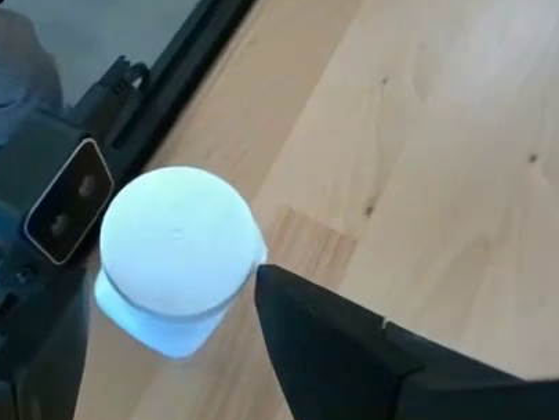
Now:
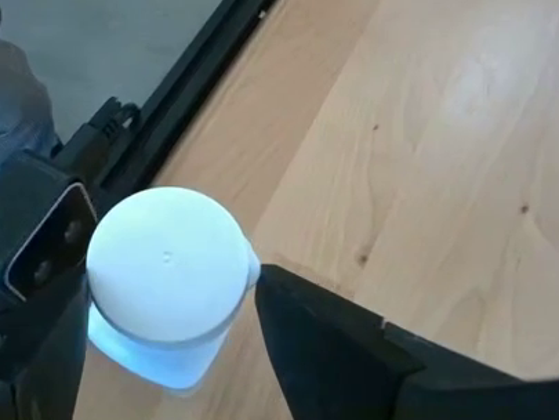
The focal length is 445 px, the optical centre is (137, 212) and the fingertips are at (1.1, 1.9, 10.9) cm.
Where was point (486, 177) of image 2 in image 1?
[496, 127]
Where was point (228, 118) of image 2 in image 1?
[237, 74]
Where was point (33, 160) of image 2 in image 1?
[46, 117]
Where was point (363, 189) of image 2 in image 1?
[371, 143]
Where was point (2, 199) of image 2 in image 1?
[17, 154]
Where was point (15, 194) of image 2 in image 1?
[29, 149]
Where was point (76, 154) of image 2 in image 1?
[87, 110]
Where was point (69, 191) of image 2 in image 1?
[82, 146]
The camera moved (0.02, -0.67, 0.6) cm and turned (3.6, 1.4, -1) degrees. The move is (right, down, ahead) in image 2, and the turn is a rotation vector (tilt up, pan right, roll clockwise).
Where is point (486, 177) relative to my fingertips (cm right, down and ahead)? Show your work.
In image 1: (496, 127)
Lens distortion: small
Without the rotation = (496, 127) rotated by (-3.6, -1.4, 1) degrees = (476, 163)
Shift in y = 163 - 177 = -14 px
Pixels from centre = 163 - 212 = -49 px
Depth = (focal length × move down - pixels from centre × move ahead) / shift = (445 × (-0.67) - (-49) × 0.6) / (-14) = (-298.15 - (-29.4)) / (-14) = -268.75 / (-14) = 19.2 cm
Right of the camera ≈ 15.3 cm
Down from the camera ≈ -1.5 cm
From the fingertips = (right, down, depth) - fingertips = (15.3, -1.5, 19.2) - (1.1, 1.9, 10.9) = (14.2, -3.4, 8.3) cm
Between the fingers? no
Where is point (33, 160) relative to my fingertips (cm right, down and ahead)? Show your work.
In image 1: (46, 117)
Lens distortion: small
Without the rotation = (46, 117) rotated by (-3.6, -1.4, 1) degrees = (37, 144)
Shift in y = 144 - 160 = -16 px
Pixels from centre = 144 - 212 = -68 px
Depth = (focal length × move down - pixels from centre × move ahead) / shift = (445 × (-0.67) - (-68) × 0.6) / (-16) = (-298.15 - (-40.8)) / (-16) = -257.35 / (-16) = 16.1 cm
Right of the camera = (x - centre x) × depth / focal length = (33 - 137) × 16.1 / 445 = -3.8 cm
Down from the camera = (y - centre y) × depth / focal length = (160 - 212) × 16.1 / 445 = -1.9 cm
From the fingertips = (right, down, depth) - fingertips = (-3.8, -1.9, 16.1) - (1.1, 1.9, 10.9) = (-4.9, -3.8, 5.2) cm
Between the fingers? no
